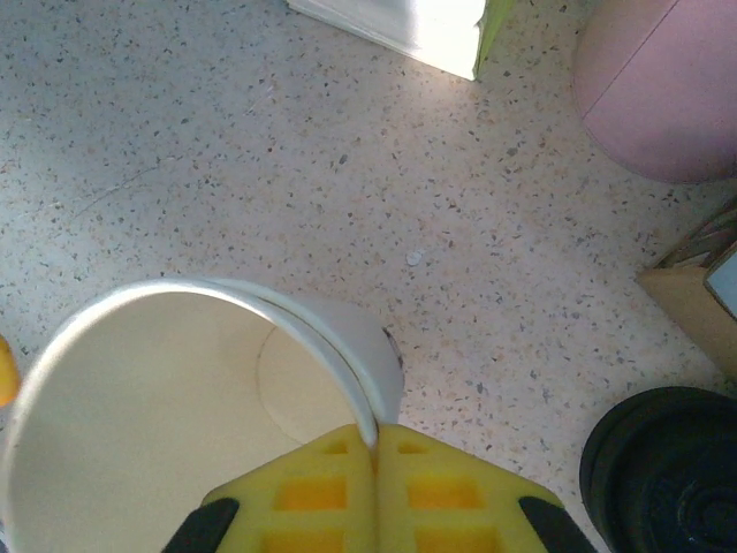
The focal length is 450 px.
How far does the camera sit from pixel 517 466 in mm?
221

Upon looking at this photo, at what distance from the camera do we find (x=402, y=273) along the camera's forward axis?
23.1cm

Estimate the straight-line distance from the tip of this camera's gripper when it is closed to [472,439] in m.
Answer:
0.147

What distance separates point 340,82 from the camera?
9.33 inches

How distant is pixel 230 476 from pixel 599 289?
180 mm

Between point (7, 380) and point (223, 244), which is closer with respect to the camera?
point (7, 380)

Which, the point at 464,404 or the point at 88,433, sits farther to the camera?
the point at 464,404

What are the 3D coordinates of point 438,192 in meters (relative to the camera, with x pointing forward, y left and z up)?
(0.228, -0.034, 0.045)

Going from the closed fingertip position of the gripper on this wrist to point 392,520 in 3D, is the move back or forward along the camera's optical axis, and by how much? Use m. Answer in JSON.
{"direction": "back", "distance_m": 0.035}

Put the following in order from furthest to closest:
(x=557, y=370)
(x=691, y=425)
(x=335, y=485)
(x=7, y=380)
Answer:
(x=557, y=370)
(x=691, y=425)
(x=7, y=380)
(x=335, y=485)

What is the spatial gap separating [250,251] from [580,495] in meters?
0.207

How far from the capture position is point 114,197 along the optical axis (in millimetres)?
259

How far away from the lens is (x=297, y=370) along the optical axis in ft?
0.583

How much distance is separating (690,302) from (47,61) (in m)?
0.361

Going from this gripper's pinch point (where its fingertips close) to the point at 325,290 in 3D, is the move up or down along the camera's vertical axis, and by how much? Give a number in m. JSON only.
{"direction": "up", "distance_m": 0.029}

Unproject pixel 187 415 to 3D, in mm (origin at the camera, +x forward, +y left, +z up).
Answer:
(140, 57, -42)

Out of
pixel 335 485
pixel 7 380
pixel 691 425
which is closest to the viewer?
pixel 335 485

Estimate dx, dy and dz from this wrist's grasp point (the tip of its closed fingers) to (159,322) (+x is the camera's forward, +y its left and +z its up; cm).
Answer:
(2.4, 5.6, 2.4)

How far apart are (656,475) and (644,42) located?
0.162 metres

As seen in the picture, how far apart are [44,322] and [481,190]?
0.263 m

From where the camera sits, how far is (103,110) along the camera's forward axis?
26.1 centimetres

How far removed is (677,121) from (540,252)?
7.8cm

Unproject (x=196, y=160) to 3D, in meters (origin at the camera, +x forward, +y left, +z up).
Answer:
(0.251, 0.097, 0.067)

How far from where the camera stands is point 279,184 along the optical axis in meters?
0.242

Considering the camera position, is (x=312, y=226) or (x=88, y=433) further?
(x=312, y=226)

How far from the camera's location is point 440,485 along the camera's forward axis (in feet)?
0.234

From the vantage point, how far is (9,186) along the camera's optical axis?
0.271 m
